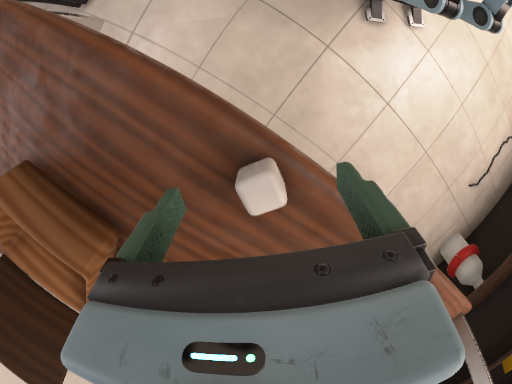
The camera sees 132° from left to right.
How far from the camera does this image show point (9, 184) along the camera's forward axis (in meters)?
0.14

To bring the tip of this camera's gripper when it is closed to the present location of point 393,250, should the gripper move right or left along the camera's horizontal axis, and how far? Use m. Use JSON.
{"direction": "right", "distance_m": 0.040}

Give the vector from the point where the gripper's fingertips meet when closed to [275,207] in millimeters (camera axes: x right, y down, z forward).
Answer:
(14, 15, 14)

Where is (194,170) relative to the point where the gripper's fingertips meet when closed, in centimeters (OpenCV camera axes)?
(-5.4, -1.6, 3.6)

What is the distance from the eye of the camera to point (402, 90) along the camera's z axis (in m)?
0.81

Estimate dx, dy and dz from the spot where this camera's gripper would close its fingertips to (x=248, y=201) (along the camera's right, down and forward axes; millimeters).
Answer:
(-6, 10, 12)

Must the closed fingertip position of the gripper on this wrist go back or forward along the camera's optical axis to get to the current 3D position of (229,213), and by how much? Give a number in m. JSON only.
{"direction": "forward", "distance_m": 0.059}

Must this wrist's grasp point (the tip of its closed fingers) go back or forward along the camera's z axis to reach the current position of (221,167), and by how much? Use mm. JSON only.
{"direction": "forward", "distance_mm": 34}

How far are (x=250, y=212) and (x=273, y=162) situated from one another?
0.139ft

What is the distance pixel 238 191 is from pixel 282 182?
0.04m

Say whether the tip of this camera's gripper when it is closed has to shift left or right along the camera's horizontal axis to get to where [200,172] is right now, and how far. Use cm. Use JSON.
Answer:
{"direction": "left", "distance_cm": 4.9}

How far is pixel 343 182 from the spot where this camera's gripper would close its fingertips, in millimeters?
58

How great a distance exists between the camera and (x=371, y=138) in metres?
0.94

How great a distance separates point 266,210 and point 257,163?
0.04 m

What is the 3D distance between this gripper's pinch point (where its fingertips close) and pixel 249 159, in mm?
39

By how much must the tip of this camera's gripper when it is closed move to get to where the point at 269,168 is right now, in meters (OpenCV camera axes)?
(0.009, -0.014, 0.006)

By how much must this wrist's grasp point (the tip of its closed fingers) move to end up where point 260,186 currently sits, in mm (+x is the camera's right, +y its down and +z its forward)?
(3, -1, 5)

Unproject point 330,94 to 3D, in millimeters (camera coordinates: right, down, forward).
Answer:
(317, -414, 850)

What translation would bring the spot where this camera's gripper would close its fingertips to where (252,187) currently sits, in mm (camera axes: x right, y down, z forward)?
(-3, 0, 6)

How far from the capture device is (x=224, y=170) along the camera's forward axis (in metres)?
0.19
